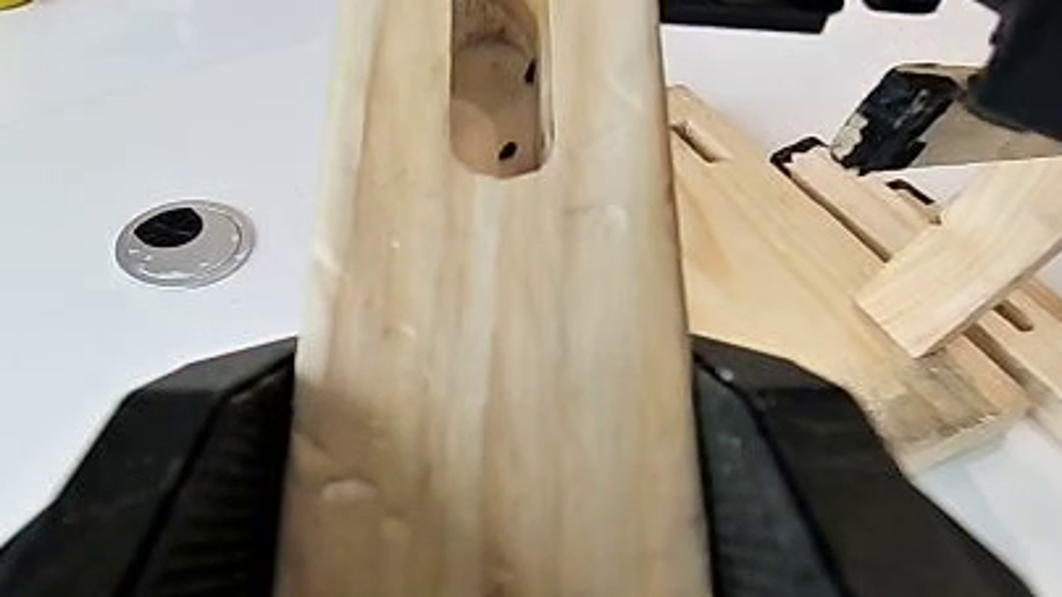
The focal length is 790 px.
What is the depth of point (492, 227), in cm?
8.4
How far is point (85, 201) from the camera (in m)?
0.381
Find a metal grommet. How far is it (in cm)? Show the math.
Position in the image: (180, 245)
Opposite edges: (116, 244), (253, 244)
Apparent size = 253 - 116 = 137 px
True size ≈ 5.9 cm
Distance = focal length × true size / apparent size = 790 × 5.9 / 137 = 34.0 cm
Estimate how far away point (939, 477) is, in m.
0.310
